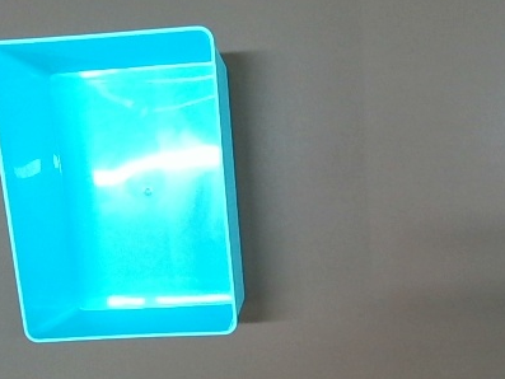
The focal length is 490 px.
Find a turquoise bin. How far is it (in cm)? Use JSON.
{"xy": [112, 121], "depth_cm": 60.5}
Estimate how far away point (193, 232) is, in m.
0.625
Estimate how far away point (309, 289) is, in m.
0.633
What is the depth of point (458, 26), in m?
0.579
